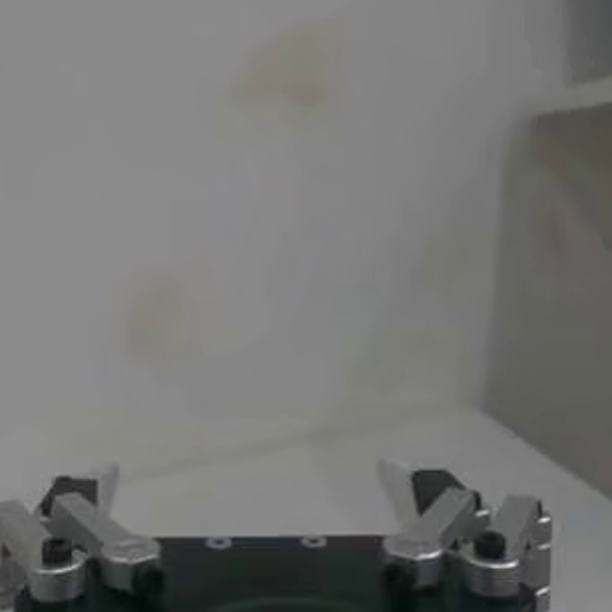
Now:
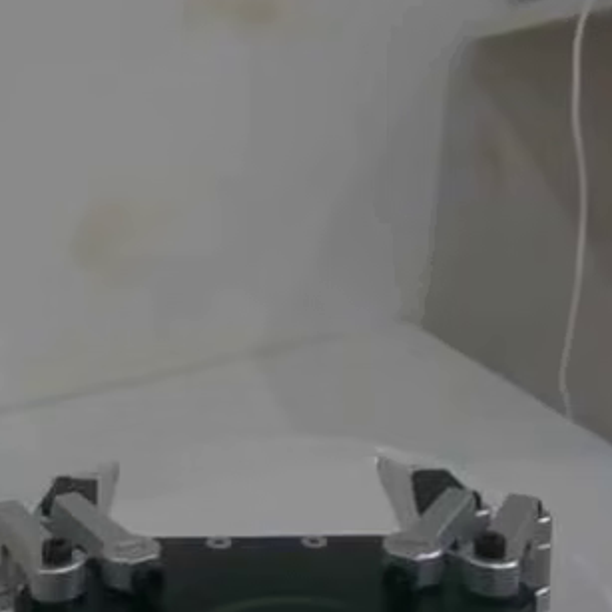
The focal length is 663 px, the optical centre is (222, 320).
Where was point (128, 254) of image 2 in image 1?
[179, 337]
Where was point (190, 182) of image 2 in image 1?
[241, 265]
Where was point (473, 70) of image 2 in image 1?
[533, 149]
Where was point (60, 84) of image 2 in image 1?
[114, 173]
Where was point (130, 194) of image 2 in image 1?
[181, 278]
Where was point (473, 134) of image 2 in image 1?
[535, 213]
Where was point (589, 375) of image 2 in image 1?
out of view
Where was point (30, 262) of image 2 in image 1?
[81, 346]
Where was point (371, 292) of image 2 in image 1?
[430, 375]
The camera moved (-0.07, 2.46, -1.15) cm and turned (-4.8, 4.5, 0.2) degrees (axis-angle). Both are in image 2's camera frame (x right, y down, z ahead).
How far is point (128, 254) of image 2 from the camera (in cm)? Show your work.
Same point in image 1: (179, 337)
Lens distortion: small
Corrected for the turn = (179, 337) rotated by (4.8, -4.5, -0.2) degrees = (126, 282)
Disparity in y = 282 - 254 = 28 px
Pixels from centre = 282 - 320 = -38 px
Depth = (focal length * move down - pixels from centre * move ahead) / disparity = (663 * 2.46 - (-38) * (-1.15)) / 28 = (1630.98 - 43.7) / 28 = 1587.28 / 28 = 56.7 cm
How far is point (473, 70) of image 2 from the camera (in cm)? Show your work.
Same point in image 1: (533, 149)
Lens distortion: small
Corrected for the turn = (533, 149) rotated by (4.8, -4.5, -0.2) degrees = (478, 94)
Disparity in y = 94 - 70 = 24 px
Pixels from centre = 94 - 320 = -226 px
Depth = (focal length * move down - pixels from centre * move ahead) / disparity = (663 * 2.46 - (-226) * (-1.15)) / 24 = (1630.98 - 259.9) / 24 = 1371.08 / 24 = 57.1 cm
